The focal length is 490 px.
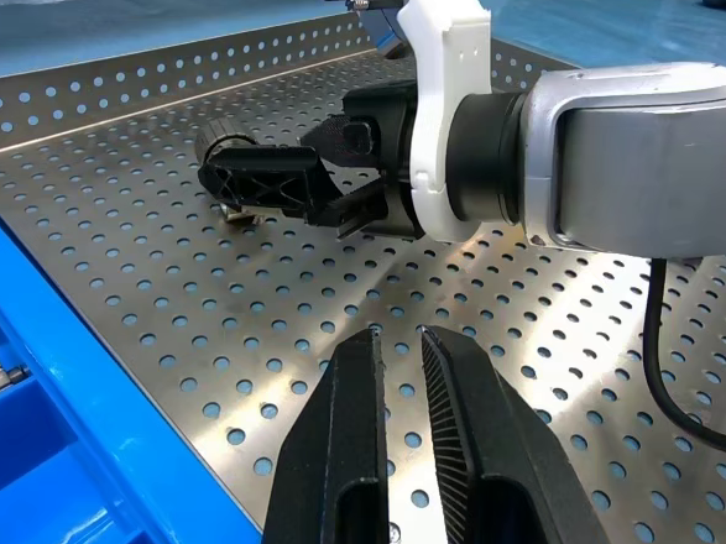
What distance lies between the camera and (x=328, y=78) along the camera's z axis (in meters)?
0.420

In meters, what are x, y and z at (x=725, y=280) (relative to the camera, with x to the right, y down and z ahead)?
(0.197, 0.004, 0.265)

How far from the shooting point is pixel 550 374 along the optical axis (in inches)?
8.06

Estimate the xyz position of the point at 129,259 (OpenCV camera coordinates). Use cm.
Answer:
(-11.3, -0.6, 23.3)

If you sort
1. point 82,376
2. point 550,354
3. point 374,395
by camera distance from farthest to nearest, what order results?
point 550,354 > point 82,376 > point 374,395

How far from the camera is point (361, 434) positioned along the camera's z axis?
6.8 centimetres

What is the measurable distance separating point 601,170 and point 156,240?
0.203 m

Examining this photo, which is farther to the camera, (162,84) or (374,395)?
(162,84)

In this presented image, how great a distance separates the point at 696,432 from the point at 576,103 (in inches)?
5.05

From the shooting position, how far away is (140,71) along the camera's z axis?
1.079 feet

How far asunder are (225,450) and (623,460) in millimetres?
144

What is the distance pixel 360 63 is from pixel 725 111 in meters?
0.382

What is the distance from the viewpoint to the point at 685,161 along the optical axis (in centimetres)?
12.5

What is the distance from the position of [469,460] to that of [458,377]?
0.016 meters

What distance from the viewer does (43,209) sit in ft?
0.827

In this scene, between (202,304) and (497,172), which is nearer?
(497,172)

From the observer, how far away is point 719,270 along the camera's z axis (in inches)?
10.67

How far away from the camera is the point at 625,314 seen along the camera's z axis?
0.237 meters

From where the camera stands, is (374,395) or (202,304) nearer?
(374,395)

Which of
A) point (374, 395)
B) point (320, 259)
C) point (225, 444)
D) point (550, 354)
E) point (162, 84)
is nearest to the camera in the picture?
point (374, 395)

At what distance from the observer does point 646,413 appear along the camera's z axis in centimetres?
19.5

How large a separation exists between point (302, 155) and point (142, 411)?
11.3 cm

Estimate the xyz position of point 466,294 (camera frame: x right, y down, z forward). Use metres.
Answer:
(0.050, 0.011, 0.237)
